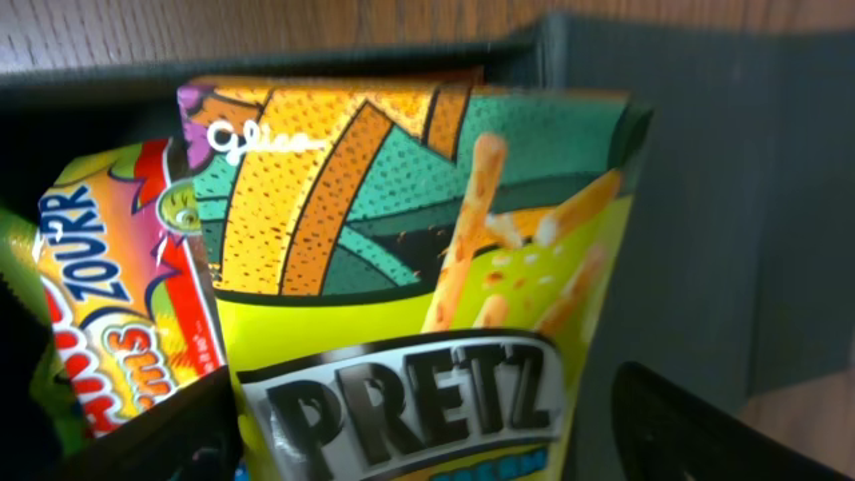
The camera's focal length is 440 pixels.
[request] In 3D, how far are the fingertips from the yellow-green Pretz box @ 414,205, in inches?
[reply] 1.9 inches
